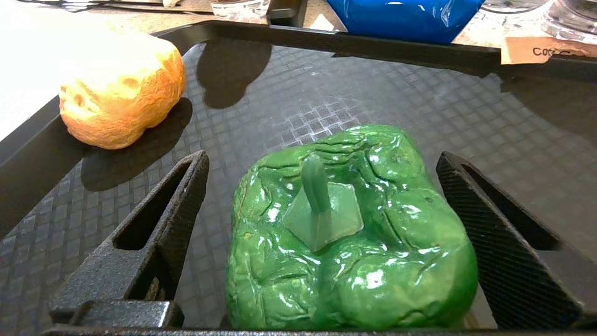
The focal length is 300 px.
[request] If you trim the photo inward from its left edge, which gets cut off first, the tan potato or the green bell pepper at <417, 285>?
[reply] the tan potato
[request] Pulled directly away from the camera, would the tan potato lead the way ahead of the green bell pepper at <417, 285>?
[reply] yes
[request] Which way should the camera pan to bring the tan potato to the centre of the view, left or right?
[reply] left
[request] Relative to the tan potato, does the green bell pepper at <417, 285> belong to the foreground or the background of the shot?
[reply] the foreground
